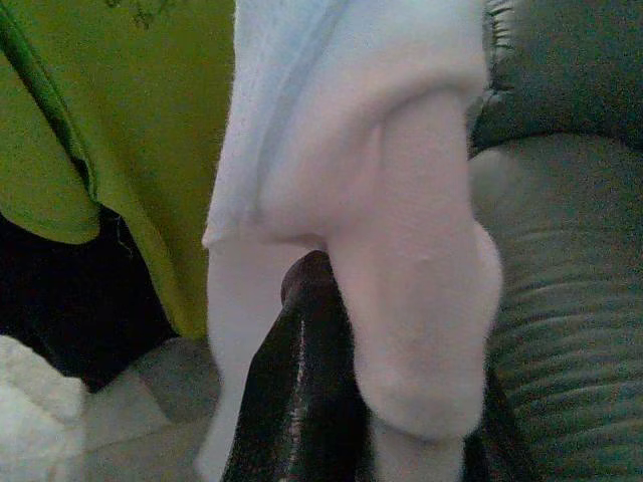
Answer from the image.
Q1. How far into the scene is the point at column 596, row 362, counting from the camera? Reply in plain English.
A1. 35.6 cm from the camera.

Q2. I want to know how far the point at column 337, row 180 is from the point at column 245, row 229. Reply in plain English.
A2. Somewhere around 2.1 cm.

Q3. I want to know how far the point at column 562, row 162 is from the camera. Reply in plain English.
A3. 45.8 cm from the camera.

Q4. Estimate the true distance between the point at column 15, row 47 and the point at column 562, row 162. Reply in plain English.
A4. The distance is about 50.9 cm.

